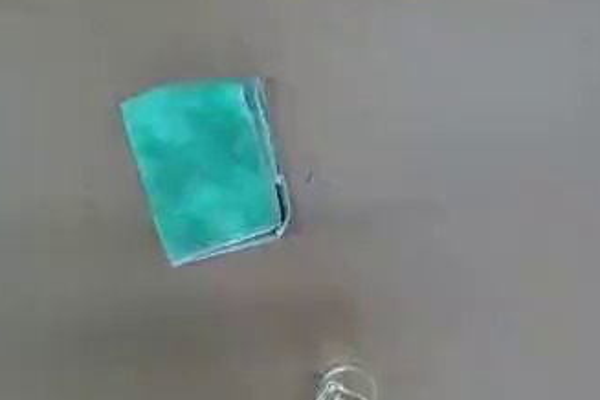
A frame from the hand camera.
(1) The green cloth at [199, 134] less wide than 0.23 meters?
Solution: yes
